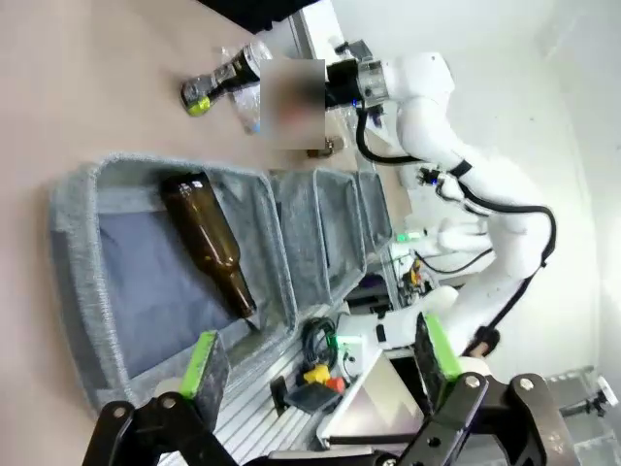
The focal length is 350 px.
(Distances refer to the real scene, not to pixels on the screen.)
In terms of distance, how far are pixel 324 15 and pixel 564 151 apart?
8.715 ft

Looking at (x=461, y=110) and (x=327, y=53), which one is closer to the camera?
(x=327, y=53)

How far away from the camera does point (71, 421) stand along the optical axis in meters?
0.218

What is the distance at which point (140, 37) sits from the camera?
0.371 metres

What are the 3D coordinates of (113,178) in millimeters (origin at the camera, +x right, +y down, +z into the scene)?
(-187, -57, 292)

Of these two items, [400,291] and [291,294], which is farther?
[400,291]

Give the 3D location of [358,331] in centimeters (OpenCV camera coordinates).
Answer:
(14.1, 27.9, 102.3)

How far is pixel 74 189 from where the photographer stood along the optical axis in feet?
0.711

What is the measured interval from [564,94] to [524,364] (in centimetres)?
281.7

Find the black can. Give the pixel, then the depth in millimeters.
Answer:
[215, 82], 415 millimeters

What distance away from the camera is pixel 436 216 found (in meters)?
3.139

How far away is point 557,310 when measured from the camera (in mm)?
2949

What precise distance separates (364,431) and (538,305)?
3012mm

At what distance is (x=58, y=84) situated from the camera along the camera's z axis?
0.856ft

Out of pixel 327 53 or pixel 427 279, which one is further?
pixel 427 279

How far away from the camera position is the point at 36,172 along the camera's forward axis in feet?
0.778

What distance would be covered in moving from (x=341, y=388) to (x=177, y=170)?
2.244 ft

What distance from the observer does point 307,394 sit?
2.314 feet
